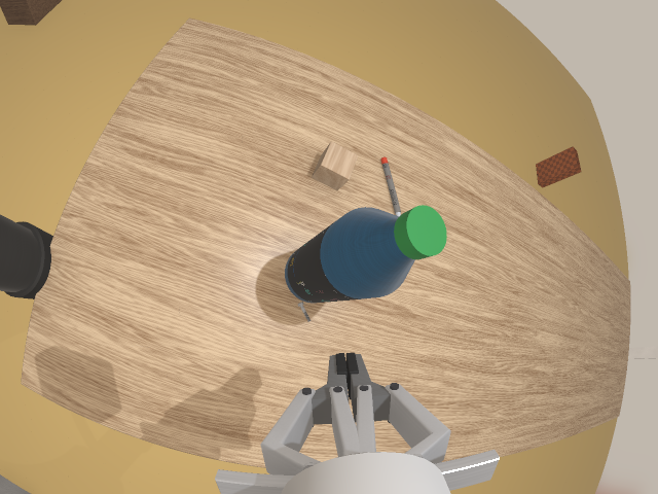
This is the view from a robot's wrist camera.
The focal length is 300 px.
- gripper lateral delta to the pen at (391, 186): right by 83 mm
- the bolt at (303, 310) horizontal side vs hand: left
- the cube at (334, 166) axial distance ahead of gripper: 202 mm
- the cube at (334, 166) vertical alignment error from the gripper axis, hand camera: up by 146 mm
